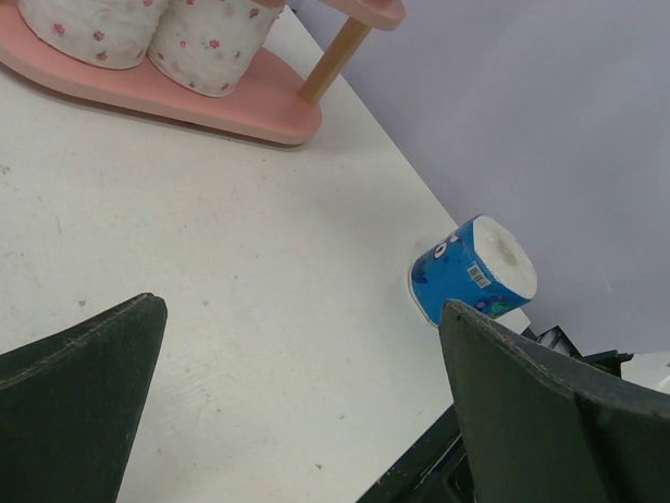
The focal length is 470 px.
Input: Tell me whether the white barcode sticker at <476, 274> is left or right of the end effector.
Output: right
Input: If the end effector travels 400 millimeters straight along where it's pointed, does it stop short of the white barcode sticker at <476, 274>? Write 1 for yes and 0 for no.
Output: 0
Input: State whether the white roll at <96, 21> appears left or right of the gripper.
Output: left
Input: how far do I still have to push forward to be even with the white roll at <96, 21>
Answer in millimeters. Number only.
Output: 319
